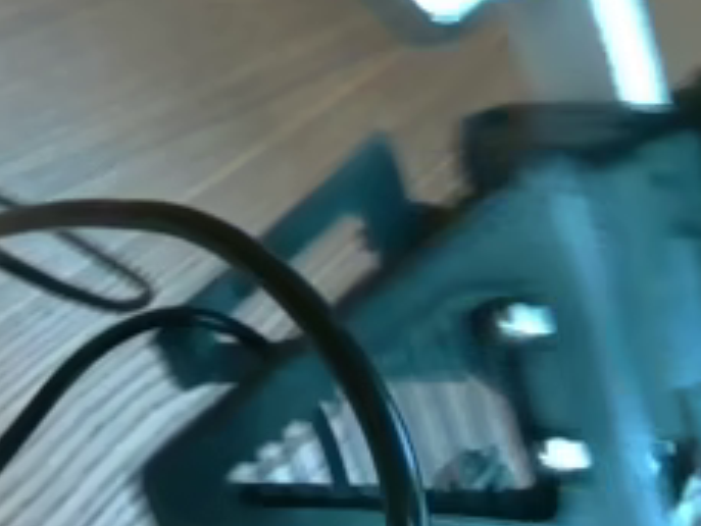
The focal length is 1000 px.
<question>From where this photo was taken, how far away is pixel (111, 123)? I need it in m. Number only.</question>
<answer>0.458</answer>
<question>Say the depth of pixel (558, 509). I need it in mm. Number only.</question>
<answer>146</answer>
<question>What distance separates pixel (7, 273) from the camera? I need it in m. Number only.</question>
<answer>0.404</answer>
